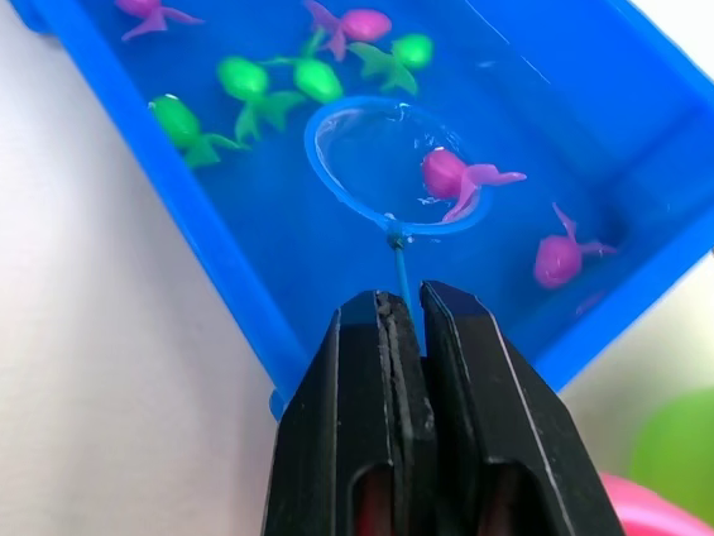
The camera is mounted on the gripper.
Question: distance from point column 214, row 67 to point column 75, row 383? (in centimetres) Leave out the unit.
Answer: 13.2

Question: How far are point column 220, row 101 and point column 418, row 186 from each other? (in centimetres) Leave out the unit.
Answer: 8.7

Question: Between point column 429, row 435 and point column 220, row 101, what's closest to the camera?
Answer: point column 429, row 435

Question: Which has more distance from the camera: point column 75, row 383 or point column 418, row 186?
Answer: point column 418, row 186

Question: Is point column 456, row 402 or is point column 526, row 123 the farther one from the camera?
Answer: point column 526, row 123

